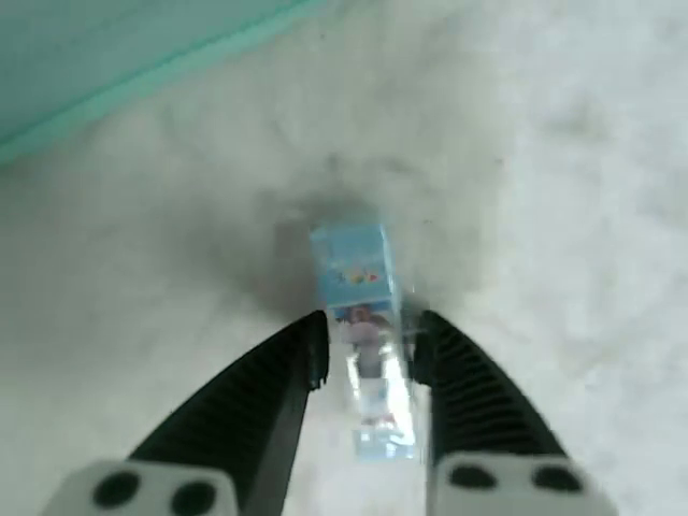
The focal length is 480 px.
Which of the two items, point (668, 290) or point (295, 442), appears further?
point (668, 290)

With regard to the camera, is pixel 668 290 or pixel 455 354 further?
pixel 668 290

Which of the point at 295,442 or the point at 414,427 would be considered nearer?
the point at 295,442

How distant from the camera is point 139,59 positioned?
0.117m

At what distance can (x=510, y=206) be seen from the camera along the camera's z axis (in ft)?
0.427

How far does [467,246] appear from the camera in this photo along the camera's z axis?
0.434 ft

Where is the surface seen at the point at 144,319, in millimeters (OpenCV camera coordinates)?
(-57, 17, 132)

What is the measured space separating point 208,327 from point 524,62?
0.351 feet

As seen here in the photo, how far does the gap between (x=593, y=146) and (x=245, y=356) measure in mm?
103

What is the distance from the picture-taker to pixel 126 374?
5.32 inches

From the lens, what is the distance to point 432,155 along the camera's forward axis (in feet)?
0.412

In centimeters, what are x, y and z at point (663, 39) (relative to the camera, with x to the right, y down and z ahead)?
(7.8, -5.5, 12.2)

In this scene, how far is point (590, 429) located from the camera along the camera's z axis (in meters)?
0.148

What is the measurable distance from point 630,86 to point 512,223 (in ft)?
0.147

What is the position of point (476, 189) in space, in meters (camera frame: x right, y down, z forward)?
(0.032, -0.018, 0.128)

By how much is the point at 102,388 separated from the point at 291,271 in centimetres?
6.3

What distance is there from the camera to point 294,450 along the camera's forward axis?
0.372 ft

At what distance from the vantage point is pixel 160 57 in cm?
11.7

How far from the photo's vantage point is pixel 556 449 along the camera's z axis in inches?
3.32

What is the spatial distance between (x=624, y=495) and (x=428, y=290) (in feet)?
0.316

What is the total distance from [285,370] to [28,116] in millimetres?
88
